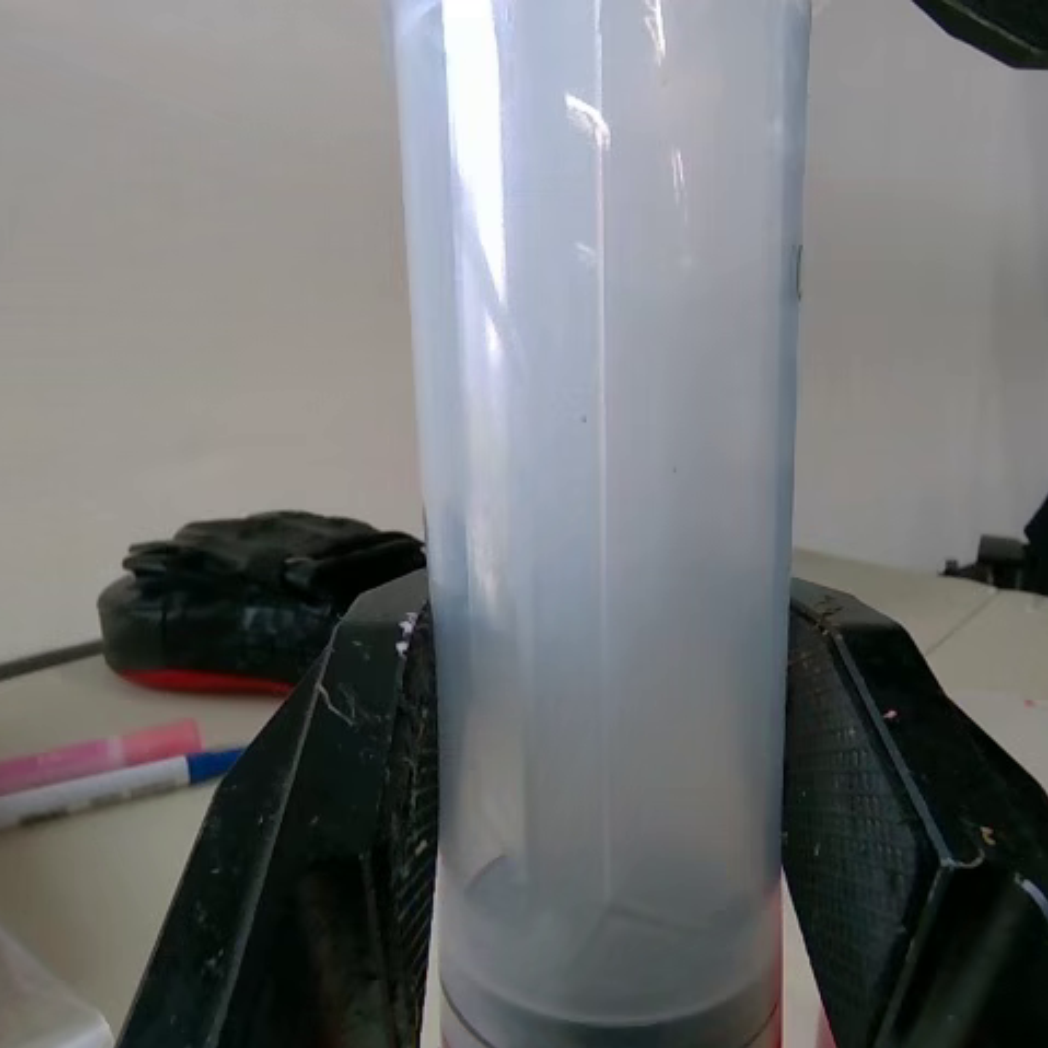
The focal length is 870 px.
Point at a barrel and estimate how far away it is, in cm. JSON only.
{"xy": [607, 548], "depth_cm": 7.0}
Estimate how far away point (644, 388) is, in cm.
6.8
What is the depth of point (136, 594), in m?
0.478
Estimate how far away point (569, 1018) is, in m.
0.077
